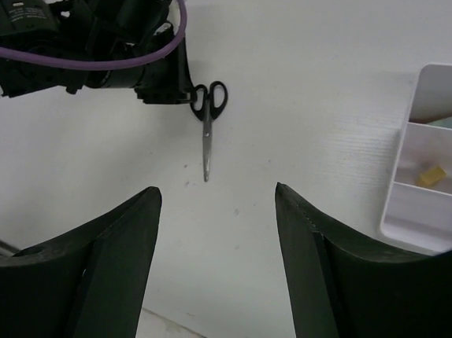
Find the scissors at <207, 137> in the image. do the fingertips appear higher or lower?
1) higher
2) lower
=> 2)
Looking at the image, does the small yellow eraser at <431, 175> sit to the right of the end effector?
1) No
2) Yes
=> 2)
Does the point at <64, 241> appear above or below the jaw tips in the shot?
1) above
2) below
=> 2)
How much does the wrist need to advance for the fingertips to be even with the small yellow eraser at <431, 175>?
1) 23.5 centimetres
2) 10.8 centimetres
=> 2)
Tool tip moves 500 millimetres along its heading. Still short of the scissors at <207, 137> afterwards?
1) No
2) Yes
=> 1)
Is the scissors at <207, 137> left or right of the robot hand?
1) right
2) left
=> 2)
